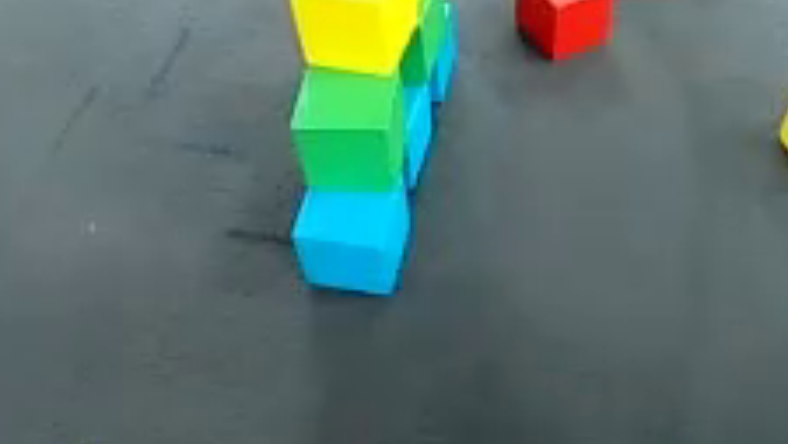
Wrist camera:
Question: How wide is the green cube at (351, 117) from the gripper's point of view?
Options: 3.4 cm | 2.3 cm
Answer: 3.4 cm

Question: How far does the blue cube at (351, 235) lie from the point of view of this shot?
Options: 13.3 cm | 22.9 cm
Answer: 22.9 cm

